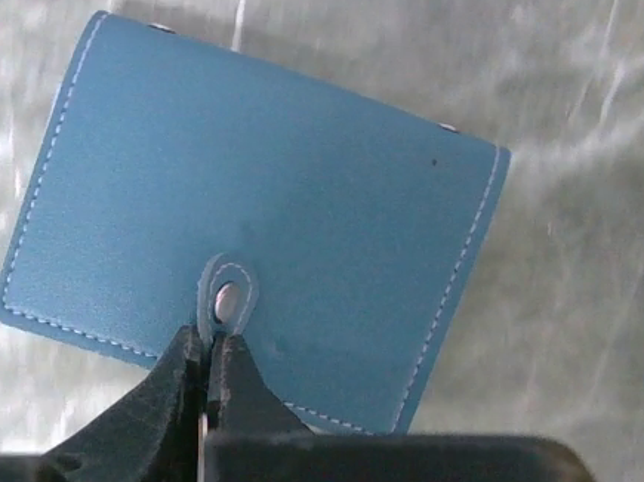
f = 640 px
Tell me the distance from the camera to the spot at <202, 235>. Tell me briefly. 15.5 centimeters, roughly.
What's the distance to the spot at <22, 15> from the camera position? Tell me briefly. That's 15.6 centimeters.
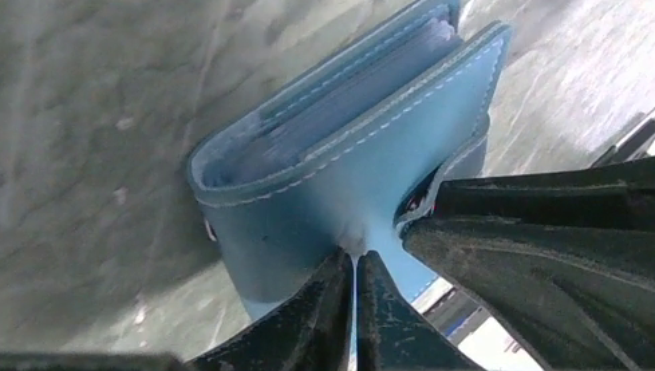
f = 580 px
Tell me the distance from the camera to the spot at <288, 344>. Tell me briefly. 8.5 centimeters, roughly.
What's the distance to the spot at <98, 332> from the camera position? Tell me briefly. That's 12.4 centimeters.
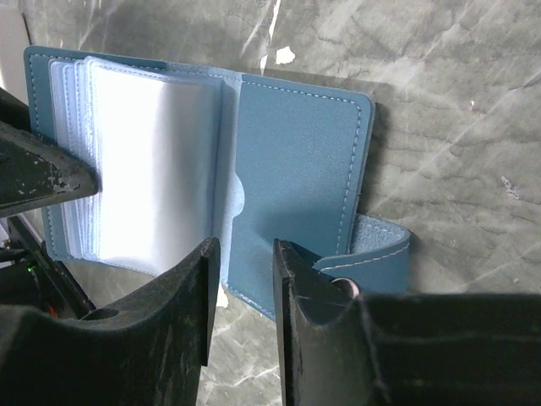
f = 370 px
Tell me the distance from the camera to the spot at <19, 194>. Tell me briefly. 15.5 centimeters, roughly.
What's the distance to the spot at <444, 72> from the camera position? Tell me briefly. That's 10.3 centimeters.
